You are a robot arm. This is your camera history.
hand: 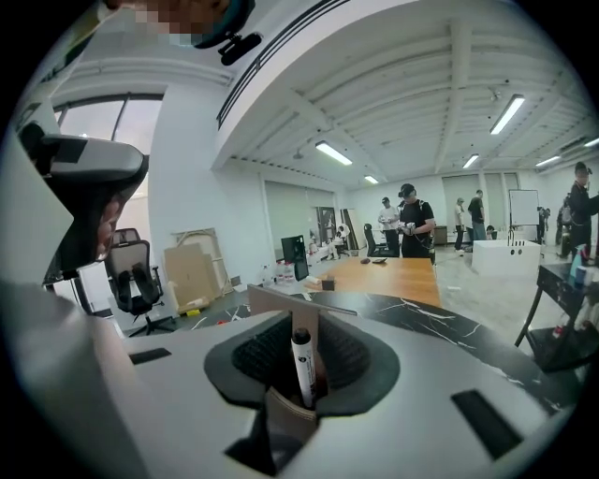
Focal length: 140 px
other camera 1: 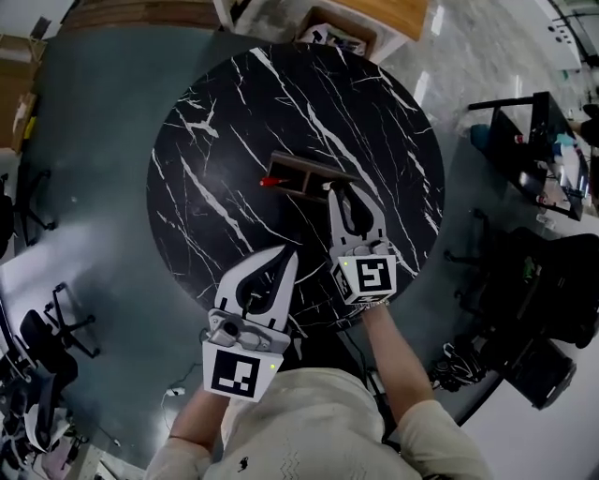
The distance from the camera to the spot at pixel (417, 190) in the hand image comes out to 4.56 meters.
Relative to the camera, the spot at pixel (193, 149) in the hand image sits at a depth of 2.24 meters.
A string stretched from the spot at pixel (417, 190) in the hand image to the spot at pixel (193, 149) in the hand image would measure 7.31 meters.
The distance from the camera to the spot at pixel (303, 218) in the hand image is 4.90 meters.
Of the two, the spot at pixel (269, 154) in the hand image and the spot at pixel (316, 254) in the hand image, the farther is the spot at pixel (316, 254) in the hand image.
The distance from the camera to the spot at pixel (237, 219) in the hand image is 3.04 meters.
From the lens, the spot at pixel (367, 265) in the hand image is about 1.54 meters away.
